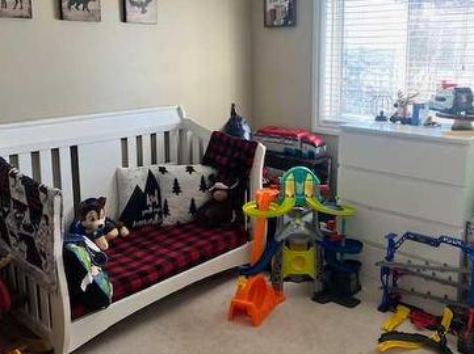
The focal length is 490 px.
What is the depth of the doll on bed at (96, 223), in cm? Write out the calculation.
Endpoints: (80, 203), (110, 245)
Real size ≈ 28.4 cm
Apparent size = √((110 - 80)² + (245 - 203)²) = 52 px
Depth = focal length × real size / apparent size = 490 × 28.4 / 52 = 267.6 cm
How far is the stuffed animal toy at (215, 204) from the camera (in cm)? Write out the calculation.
Endpoints: (215, 182), (215, 227)
Real size ≈ 28.6 cm
Apparent size = 227 - 182 = 45 px
Depth = focal length × real size / apparent size = 490 × 28.6 / 45 = 311.4 cm
